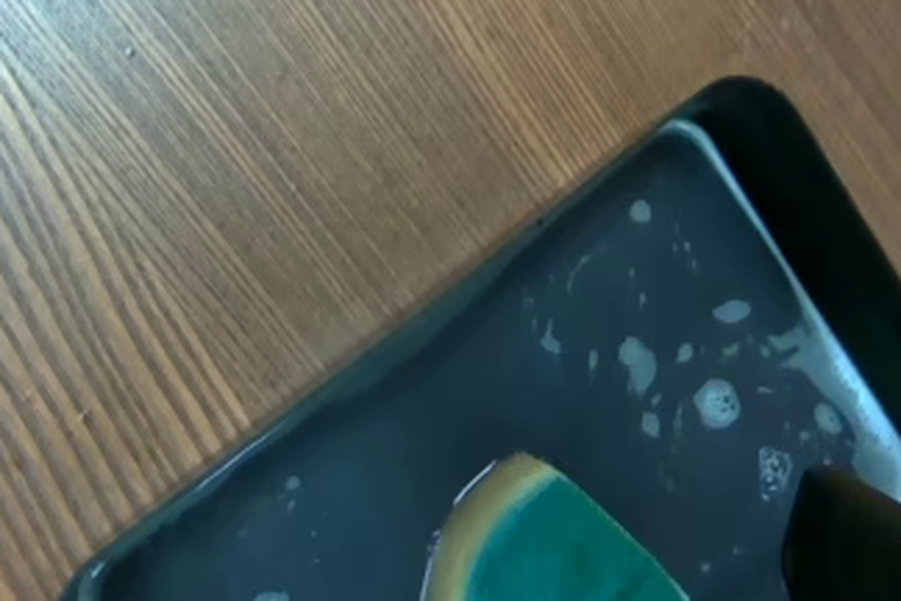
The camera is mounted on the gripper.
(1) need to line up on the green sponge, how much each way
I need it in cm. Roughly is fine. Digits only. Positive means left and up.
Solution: [-6, -14]
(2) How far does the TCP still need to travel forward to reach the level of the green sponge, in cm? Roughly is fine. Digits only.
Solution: 11
